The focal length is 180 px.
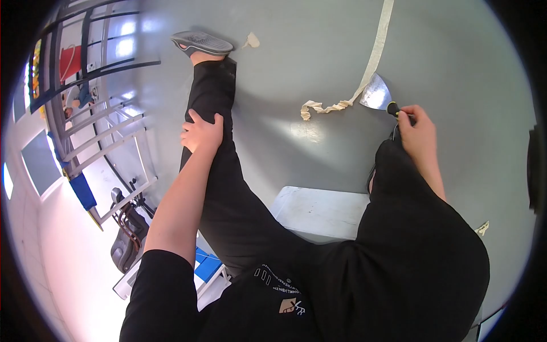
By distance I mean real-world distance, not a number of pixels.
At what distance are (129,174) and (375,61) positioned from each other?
9.689 ft

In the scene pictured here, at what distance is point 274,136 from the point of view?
0.579 meters

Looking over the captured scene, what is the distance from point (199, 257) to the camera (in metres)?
1.562

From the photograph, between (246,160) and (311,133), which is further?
(246,160)

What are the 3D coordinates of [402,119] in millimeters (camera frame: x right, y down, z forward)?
(259, -98, 271)

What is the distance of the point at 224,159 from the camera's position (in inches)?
18.54

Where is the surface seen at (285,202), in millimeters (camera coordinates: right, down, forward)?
(38, 112, 571)

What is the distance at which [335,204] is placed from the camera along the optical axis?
517 mm

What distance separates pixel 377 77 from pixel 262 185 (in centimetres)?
56.3

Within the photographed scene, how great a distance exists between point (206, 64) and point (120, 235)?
2.366m

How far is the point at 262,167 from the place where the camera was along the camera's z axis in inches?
26.20

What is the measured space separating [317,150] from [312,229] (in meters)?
0.236

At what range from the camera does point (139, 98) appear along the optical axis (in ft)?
3.112

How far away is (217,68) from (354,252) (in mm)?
657

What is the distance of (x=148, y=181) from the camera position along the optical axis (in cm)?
119.6

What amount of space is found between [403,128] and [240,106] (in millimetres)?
499

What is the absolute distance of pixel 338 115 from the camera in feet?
1.486

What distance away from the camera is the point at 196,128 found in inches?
17.36

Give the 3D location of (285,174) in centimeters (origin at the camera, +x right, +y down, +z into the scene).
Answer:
(4.1, 2.1, 63.5)
